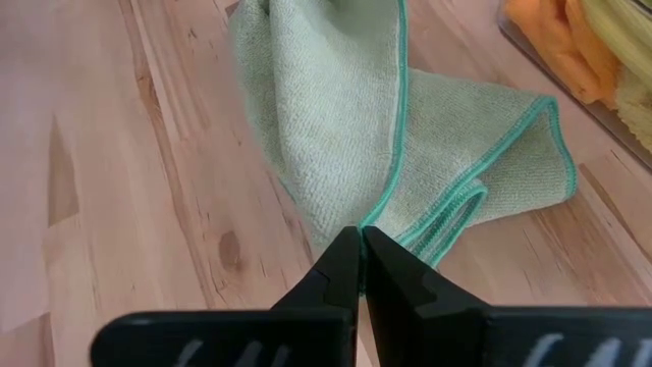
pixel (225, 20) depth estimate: 30.8 cm.
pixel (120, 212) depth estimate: 27.1 cm.
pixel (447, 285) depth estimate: 6.7 cm.
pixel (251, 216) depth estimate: 24.9 cm.
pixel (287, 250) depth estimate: 23.6 cm.
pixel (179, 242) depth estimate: 25.4 cm.
